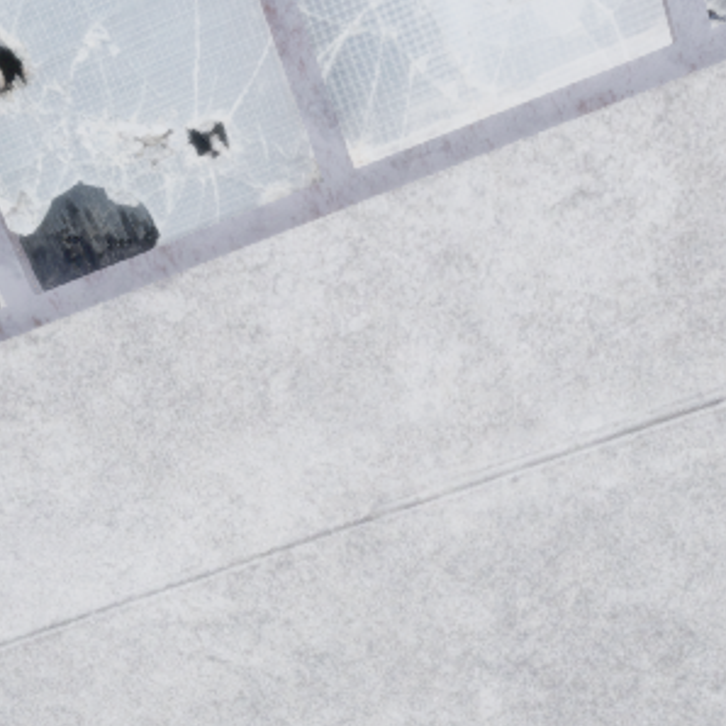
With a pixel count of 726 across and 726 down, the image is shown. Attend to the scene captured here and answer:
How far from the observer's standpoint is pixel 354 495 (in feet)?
8.35

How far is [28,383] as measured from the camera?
8.25 feet

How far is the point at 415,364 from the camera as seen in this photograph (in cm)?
249

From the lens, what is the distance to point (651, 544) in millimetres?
2552

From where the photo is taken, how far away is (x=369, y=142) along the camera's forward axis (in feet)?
59.7

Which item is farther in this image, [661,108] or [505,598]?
[505,598]

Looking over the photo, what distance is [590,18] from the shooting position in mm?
17802

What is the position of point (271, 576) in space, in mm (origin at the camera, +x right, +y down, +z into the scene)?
(-313, 738, 2588)

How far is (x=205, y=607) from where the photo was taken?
2.61 meters

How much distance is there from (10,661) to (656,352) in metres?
2.43

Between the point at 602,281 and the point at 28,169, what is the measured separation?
11781 millimetres

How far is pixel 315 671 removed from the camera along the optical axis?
8.63 feet

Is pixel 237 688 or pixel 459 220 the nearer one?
pixel 459 220

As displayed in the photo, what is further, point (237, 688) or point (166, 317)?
point (237, 688)

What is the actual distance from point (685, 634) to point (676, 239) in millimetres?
1312

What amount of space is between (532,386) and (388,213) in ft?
2.30

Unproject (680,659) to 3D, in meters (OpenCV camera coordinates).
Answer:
(1.09, 1.03, 2.60)

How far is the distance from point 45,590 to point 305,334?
4.18 ft

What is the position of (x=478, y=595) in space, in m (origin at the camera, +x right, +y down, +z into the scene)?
(0.39, 0.80, 2.58)

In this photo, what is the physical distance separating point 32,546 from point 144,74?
1165cm

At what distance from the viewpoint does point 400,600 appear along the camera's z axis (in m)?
2.59
